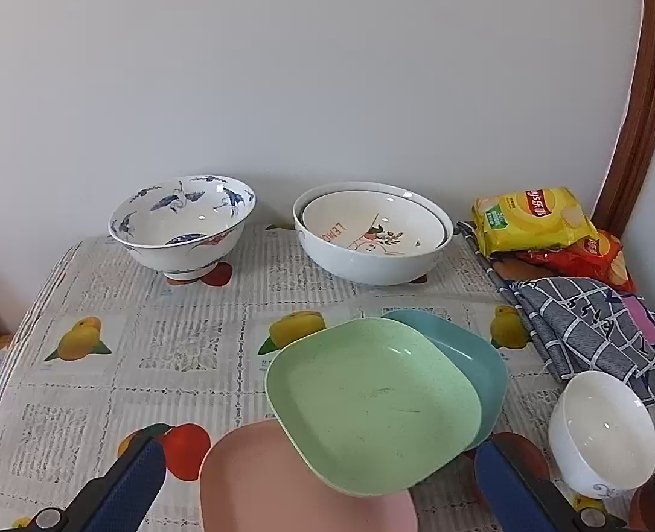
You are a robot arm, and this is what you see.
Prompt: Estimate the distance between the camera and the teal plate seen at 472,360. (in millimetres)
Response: 342 millimetres

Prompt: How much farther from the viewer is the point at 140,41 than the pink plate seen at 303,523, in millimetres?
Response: 173 millimetres

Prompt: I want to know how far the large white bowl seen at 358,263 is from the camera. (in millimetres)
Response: 389 millimetres

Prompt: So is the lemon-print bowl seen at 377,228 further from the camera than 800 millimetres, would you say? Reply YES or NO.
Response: NO

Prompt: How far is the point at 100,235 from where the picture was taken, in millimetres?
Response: 518 millimetres

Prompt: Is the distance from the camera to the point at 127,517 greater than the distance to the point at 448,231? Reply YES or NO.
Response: NO

